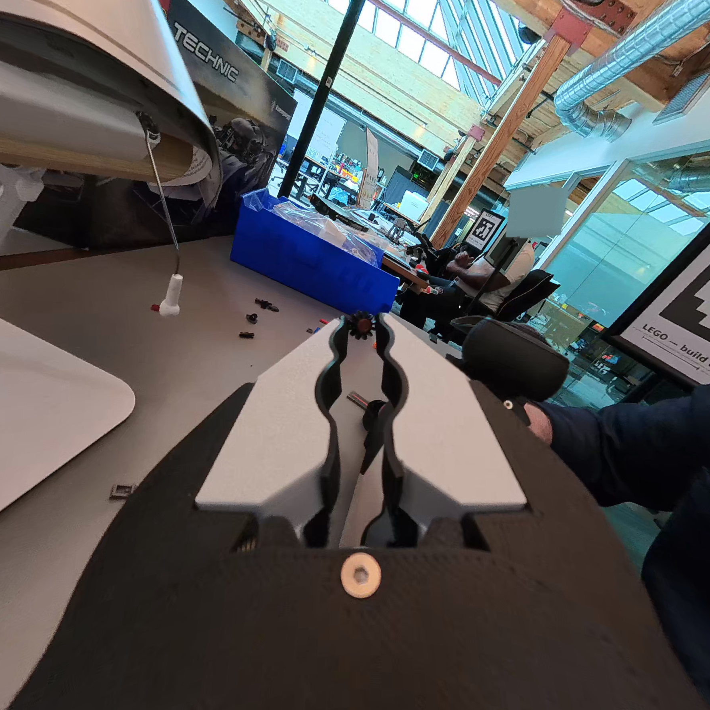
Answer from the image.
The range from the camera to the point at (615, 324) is 67.6 cm.
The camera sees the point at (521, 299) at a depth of 173.4 cm.
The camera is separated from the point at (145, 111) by 15.8 cm.
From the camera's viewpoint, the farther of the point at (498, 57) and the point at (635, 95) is the point at (498, 57).
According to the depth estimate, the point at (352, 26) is 119.4 cm from the camera.
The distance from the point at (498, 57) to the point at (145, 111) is 642.5 cm.
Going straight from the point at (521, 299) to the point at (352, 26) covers 141.5 cm.
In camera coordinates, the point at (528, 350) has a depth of 13.7 cm.
